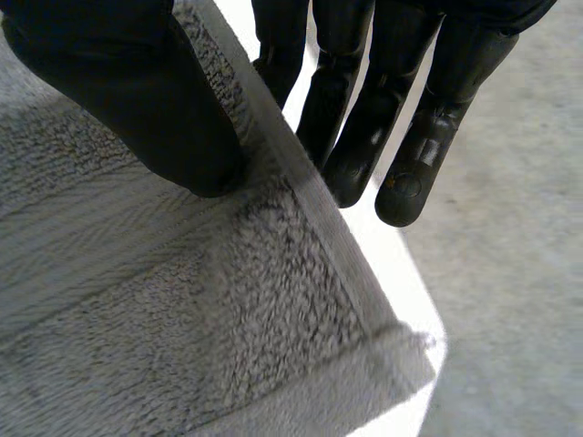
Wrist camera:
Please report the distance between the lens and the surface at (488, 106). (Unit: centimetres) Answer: 52.4 centimetres, roughly.
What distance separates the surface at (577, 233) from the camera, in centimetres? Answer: I'd estimate 50.6 centimetres.
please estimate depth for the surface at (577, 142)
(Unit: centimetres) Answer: Looks like 47.8 centimetres.
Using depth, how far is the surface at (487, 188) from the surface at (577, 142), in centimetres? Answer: Around 12.4 centimetres, point to point.
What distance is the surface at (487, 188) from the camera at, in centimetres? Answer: Around 55.5 centimetres.
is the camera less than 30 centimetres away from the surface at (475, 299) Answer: No.
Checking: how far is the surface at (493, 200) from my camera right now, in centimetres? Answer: Maybe 55.5 centimetres.
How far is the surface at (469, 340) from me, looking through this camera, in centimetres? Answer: I'd say 63.8 centimetres.
